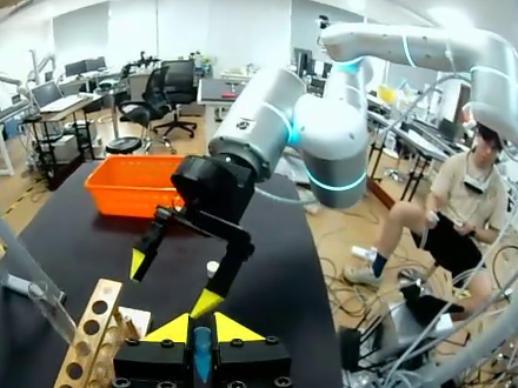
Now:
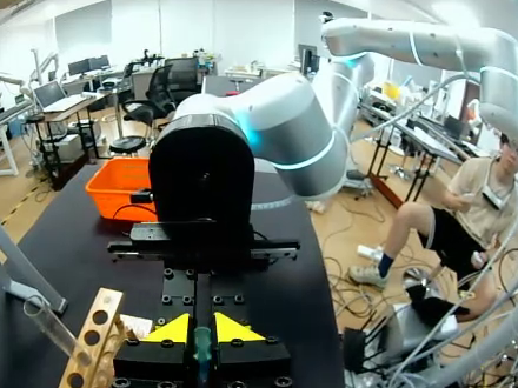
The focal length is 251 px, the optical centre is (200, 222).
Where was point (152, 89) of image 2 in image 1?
[148, 91]
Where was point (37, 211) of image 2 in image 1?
[33, 209]
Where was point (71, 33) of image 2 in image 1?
[68, 34]
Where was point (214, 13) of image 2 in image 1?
[211, 16]
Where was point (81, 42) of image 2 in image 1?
[79, 44]
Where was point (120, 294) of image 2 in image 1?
[119, 285]
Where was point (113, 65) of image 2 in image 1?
[110, 66]
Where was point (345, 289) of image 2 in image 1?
[340, 289]
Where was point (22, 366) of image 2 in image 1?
[20, 359]
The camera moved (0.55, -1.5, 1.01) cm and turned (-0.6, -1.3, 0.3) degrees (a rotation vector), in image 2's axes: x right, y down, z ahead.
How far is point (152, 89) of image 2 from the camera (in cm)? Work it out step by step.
In image 1: (148, 91)
Lens distortion: too large to triangulate
Estimated depth ≈ 206.0 cm
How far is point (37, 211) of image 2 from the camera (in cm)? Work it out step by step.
In image 1: (33, 209)
Lens distortion: too large to triangulate
Estimated depth ≈ 185.8 cm
